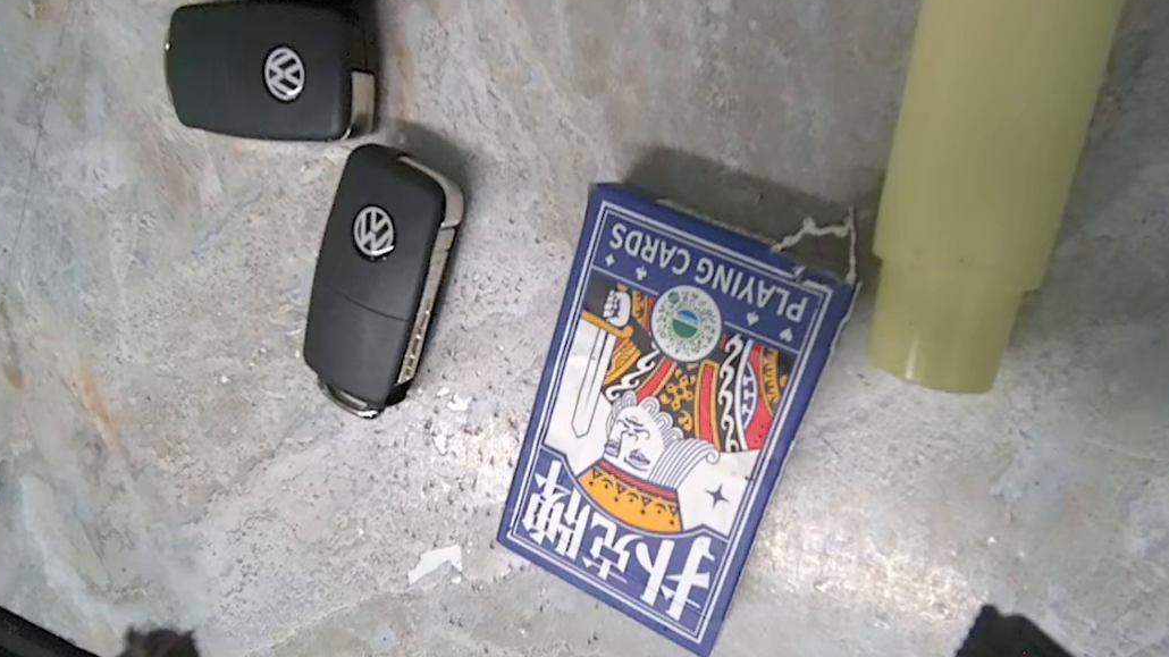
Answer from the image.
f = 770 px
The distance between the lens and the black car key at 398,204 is 20.0 centimeters.
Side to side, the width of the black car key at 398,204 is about 3.4 centimeters.
